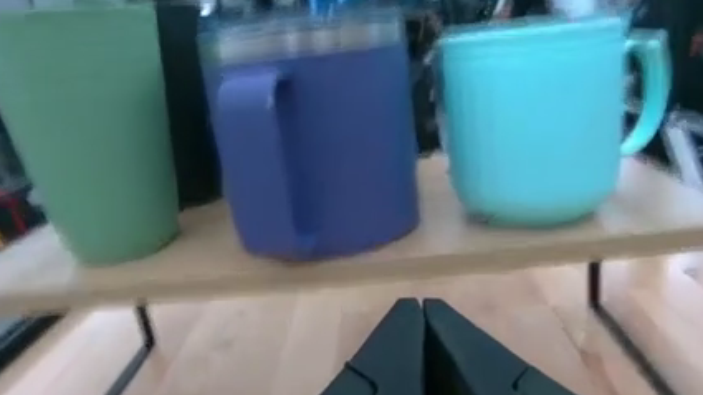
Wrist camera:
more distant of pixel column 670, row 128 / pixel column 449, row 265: pixel column 670, row 128
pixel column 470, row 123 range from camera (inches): 10
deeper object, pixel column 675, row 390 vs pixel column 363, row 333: pixel column 363, row 333
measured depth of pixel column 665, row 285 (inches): 18
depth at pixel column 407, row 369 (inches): 3
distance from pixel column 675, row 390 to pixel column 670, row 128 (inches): 19
